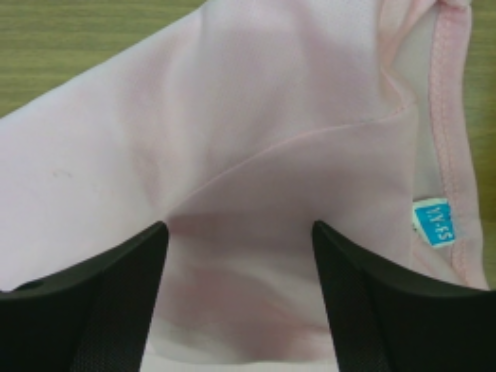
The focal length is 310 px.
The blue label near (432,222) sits 3.5 in from the gripper's fingertips.
